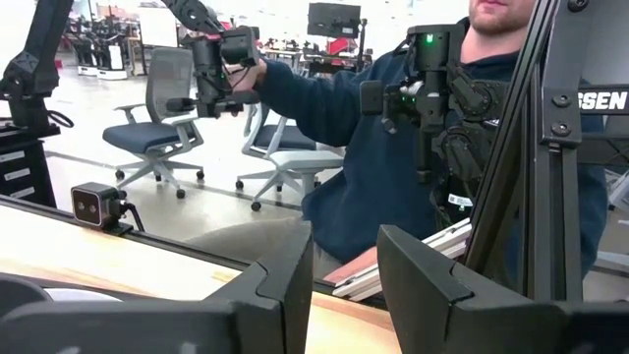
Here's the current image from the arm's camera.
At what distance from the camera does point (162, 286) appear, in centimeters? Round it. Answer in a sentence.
The camera is separated from point (162, 286) by 34 centimeters.
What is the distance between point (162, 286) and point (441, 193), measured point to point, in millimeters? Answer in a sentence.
As the crow flies, point (162, 286) to point (441, 193) is 421 millimeters.
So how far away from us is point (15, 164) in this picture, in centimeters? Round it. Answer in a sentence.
The camera sees point (15, 164) at a depth of 67 centimeters.
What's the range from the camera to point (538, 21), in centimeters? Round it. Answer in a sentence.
Relative to the camera, point (538, 21) sits at a depth of 21 centimeters.
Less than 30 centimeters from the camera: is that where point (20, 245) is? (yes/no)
No
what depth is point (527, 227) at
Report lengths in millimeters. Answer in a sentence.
The z-distance from the camera to point (527, 227) is 175 millimeters.
